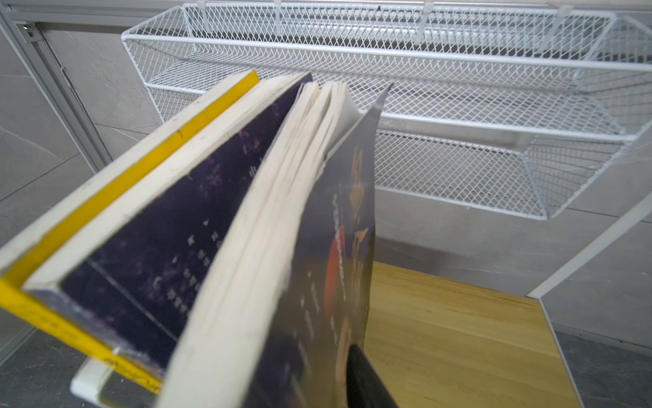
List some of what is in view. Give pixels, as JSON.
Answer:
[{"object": "dark-covered book", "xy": [318, 297]}]

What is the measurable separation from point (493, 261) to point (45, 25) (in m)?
0.847

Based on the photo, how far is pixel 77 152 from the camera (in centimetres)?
49.8

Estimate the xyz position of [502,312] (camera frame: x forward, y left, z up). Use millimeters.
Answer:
(278, -179, -105)

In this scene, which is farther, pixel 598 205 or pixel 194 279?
pixel 598 205

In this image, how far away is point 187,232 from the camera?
80 millimetres

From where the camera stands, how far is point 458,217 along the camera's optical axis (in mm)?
431

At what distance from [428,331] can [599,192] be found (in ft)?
0.976

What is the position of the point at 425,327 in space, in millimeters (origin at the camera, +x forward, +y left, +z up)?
(259, -96, -115)

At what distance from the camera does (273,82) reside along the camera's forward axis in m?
0.140

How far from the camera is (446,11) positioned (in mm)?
261

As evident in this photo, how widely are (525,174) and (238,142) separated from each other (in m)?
0.327

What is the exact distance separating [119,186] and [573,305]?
66.4cm

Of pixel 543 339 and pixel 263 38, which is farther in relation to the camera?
pixel 263 38

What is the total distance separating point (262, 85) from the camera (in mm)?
140

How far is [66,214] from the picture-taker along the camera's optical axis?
6.3 cm

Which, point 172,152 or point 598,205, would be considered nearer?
point 172,152

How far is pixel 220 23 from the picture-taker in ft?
0.979
